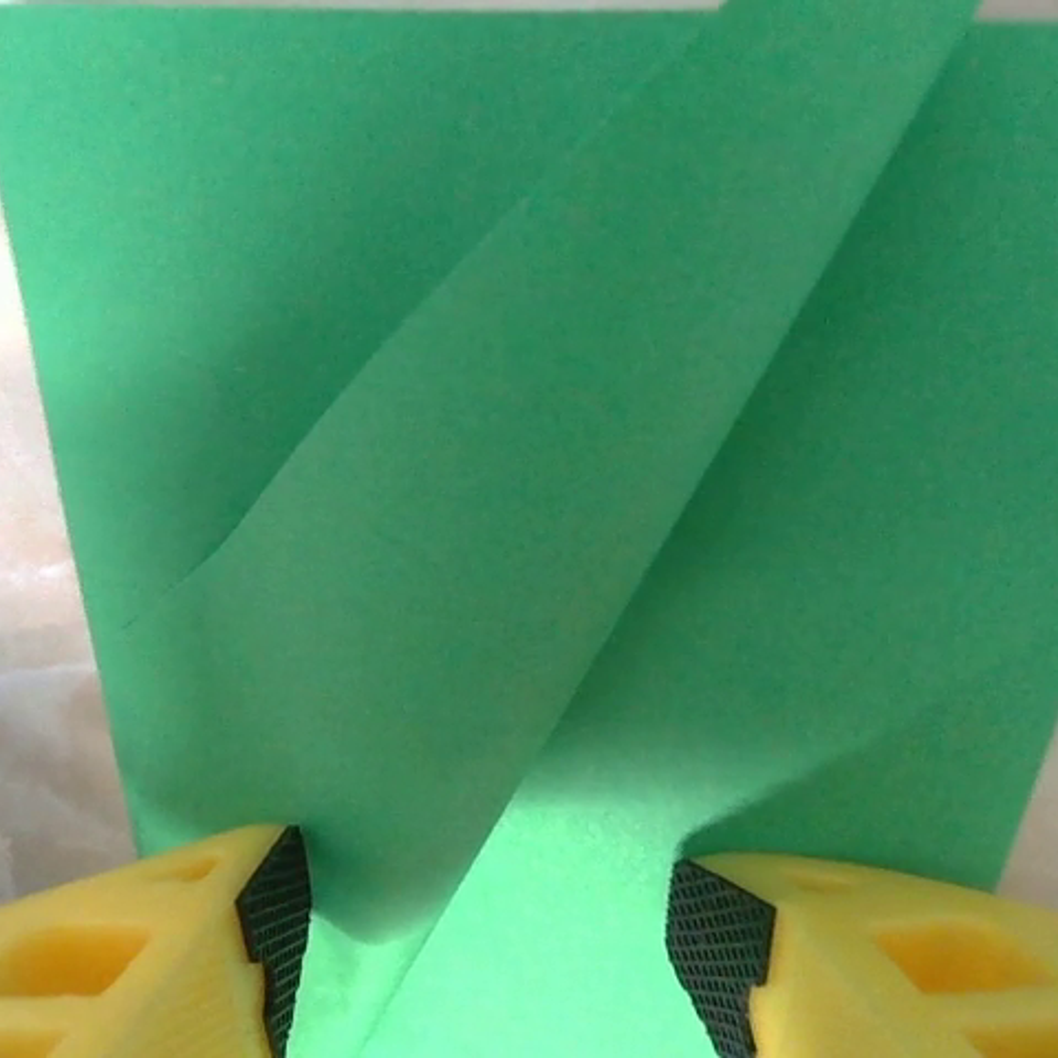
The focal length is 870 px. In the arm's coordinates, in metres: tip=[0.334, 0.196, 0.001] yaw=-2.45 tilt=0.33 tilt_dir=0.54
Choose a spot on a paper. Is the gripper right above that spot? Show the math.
Paper: pixel (574, 441)
Going straight down, the gripper lands at: (513, 866)
Gap right in the image ≈ 0.007 m
Gap up in the image ≈ 0.049 m
Image right, in the arm's axes = (cos(yaw), sin(yaw)) = (cos(-2.45), sin(-2.45)) = (-0.770, -0.638)
Image up, in the arm's axes = (-sin(yaw), cos(yaw)) = (0.638, -0.770)
Move = gap right * image right + gap up * image up = 0.007 * (-0.770, -0.638) + 0.049 * (0.638, -0.770) = (0.026, -0.042) m
Target = tip + move = (0.334, 0.196) + (0.026, -0.042) = (0.360, 0.154) m
Length of the move = sqrt(0.026^2 + (-0.042)^2) = 0.049 m
Lined up (within 0.02 m)? 0.049 >= 0.02, so no
